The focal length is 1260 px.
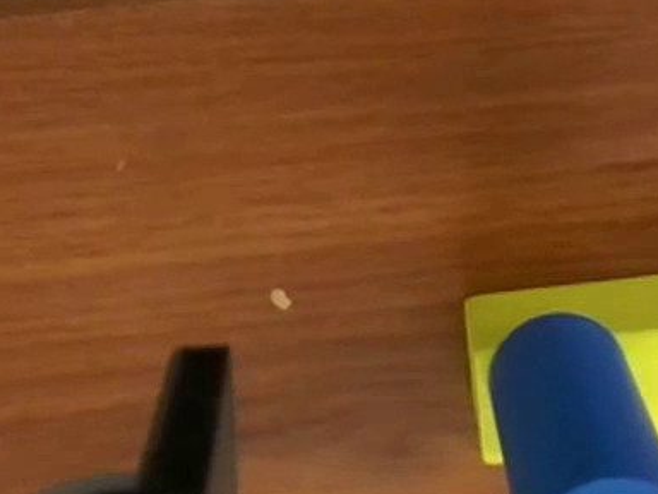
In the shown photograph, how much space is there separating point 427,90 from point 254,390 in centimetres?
8.4

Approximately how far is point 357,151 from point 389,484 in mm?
86

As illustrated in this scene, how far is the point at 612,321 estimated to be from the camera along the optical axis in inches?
10.22

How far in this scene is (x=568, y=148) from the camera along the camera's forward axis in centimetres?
27.3

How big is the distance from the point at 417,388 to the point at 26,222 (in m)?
0.10

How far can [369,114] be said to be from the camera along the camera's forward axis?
0.27 meters

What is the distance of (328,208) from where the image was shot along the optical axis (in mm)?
282

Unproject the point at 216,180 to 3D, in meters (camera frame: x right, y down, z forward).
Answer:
(-0.025, -0.015, 0.281)

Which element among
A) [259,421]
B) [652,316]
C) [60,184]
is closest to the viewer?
[652,316]

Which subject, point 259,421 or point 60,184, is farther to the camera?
point 259,421

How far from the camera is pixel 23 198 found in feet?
0.94

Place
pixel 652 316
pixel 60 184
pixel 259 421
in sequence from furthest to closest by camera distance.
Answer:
pixel 259 421 > pixel 60 184 > pixel 652 316

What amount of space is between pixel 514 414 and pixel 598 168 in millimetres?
78

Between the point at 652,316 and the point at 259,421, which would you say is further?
the point at 259,421

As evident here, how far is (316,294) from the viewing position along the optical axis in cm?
29.0

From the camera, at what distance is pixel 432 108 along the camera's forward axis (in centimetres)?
27.2

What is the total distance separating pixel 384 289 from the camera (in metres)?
0.29

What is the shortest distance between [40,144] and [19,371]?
58 mm

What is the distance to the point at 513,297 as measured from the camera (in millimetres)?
281

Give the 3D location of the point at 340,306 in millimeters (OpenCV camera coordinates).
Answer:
(3, 14, 291)

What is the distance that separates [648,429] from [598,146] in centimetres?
8.5

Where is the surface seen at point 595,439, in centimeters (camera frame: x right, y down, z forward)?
(4.2, 3.1, 19.8)
